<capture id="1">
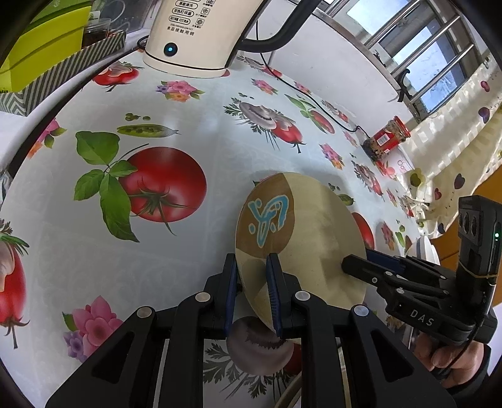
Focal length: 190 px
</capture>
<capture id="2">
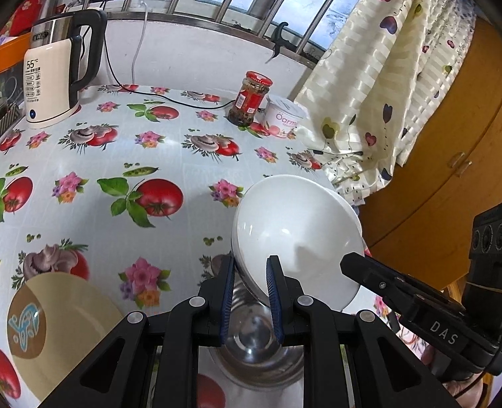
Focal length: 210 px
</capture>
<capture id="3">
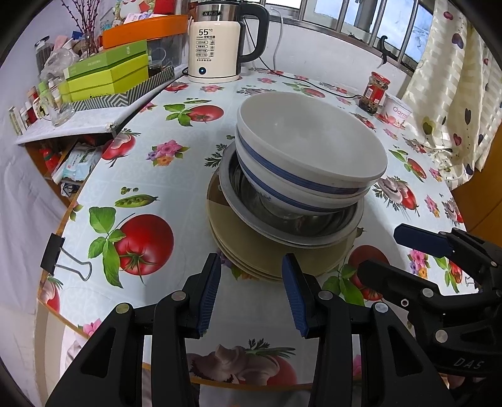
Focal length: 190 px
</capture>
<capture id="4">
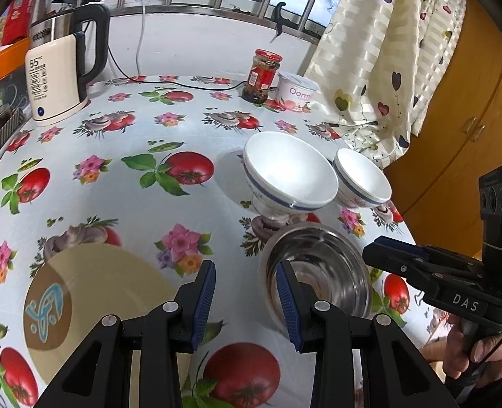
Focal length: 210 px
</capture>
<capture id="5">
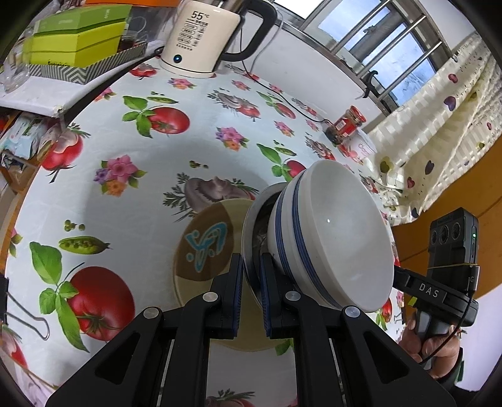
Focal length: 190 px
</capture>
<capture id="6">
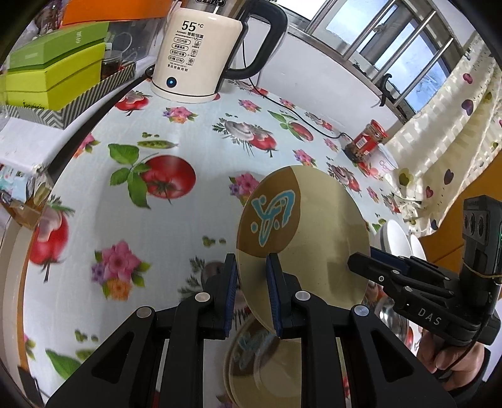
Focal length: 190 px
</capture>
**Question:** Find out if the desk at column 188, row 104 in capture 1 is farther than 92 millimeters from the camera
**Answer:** Yes

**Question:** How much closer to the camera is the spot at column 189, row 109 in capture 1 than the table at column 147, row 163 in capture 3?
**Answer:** 50 millimeters

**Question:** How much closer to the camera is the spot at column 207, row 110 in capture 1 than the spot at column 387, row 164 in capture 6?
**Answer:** 273 millimeters

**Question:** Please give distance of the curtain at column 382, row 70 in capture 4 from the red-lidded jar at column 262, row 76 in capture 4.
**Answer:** 463 millimeters

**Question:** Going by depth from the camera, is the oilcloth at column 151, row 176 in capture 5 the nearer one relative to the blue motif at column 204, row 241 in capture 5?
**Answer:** No

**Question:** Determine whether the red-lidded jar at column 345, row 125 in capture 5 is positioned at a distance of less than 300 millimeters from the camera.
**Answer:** No

